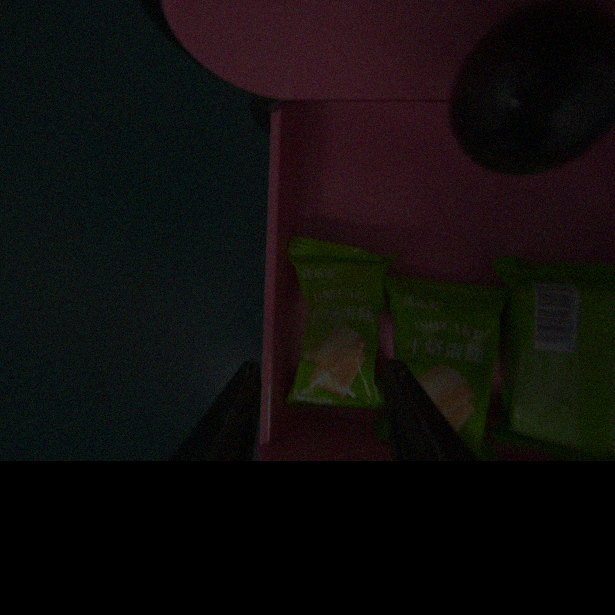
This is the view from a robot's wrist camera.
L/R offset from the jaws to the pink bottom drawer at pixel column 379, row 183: 3.5 centimeters right
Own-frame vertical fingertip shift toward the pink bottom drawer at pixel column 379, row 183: up
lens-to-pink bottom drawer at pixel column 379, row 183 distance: 14.6 centimeters
